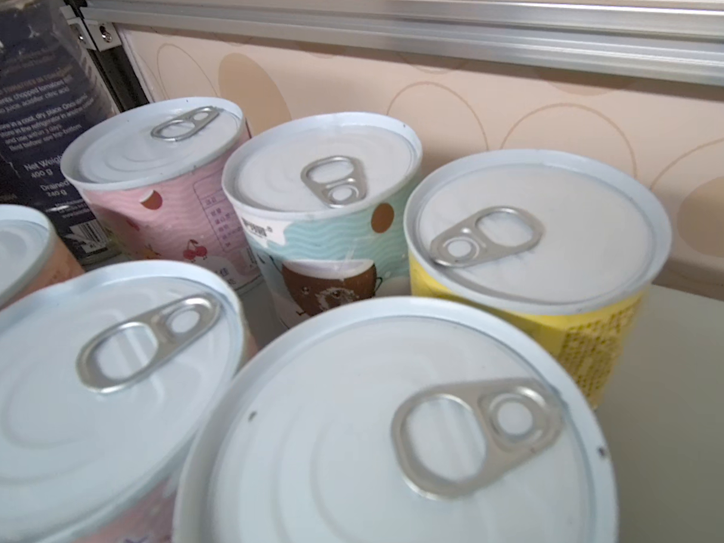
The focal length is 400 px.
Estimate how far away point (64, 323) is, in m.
0.102
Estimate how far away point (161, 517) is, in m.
0.077
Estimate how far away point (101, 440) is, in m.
0.079
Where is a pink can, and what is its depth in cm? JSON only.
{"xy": [11, 487], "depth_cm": 7.3}
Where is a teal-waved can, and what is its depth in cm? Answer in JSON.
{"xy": [321, 179], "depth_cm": 14.3}
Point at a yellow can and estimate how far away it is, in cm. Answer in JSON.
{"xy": [540, 236], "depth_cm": 11.3}
